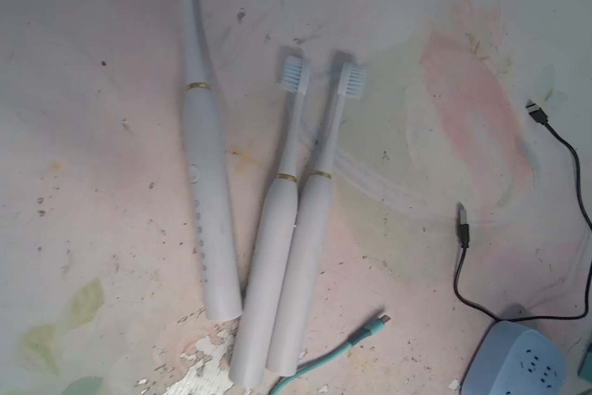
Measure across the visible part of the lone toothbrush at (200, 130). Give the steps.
Actual span: about 2.4 cm
Opposite edges: (182, 133), (221, 128)
Span in the image = sqrt((221 - 182)^2 + (133 - 128)^2) = 39 px
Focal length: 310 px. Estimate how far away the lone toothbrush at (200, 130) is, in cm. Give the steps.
Depth = focal length * actual span / span in the image = 310 * 2.4 / 39 = 19.1 cm
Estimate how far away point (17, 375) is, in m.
0.185
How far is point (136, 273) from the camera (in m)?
0.202
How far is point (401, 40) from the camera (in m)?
0.248
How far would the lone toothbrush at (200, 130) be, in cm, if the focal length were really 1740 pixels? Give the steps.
Depth = focal length * actual span / span in the image = 1740 * 2.4 / 39 = 107.1 cm
